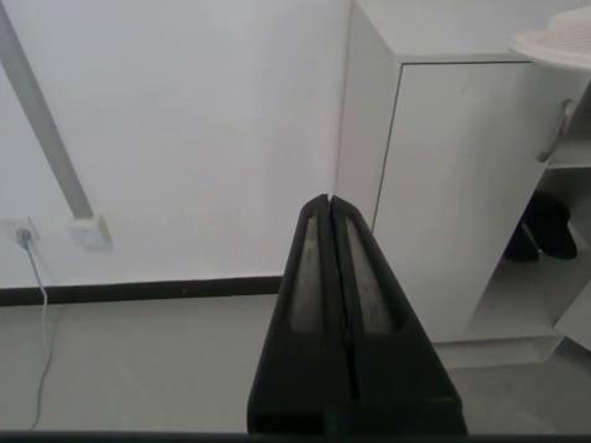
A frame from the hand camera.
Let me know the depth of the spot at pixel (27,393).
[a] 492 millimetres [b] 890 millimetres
[b]
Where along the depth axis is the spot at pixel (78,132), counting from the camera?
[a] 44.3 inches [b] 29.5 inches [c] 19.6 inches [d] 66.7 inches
[b]
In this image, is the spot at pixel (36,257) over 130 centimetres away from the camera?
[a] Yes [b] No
[b]
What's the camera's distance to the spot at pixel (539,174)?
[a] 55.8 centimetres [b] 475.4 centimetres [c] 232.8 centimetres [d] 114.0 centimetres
[a]
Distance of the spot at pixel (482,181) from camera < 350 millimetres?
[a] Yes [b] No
[b]
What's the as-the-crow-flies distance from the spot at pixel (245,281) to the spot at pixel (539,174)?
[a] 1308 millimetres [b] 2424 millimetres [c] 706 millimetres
[c]
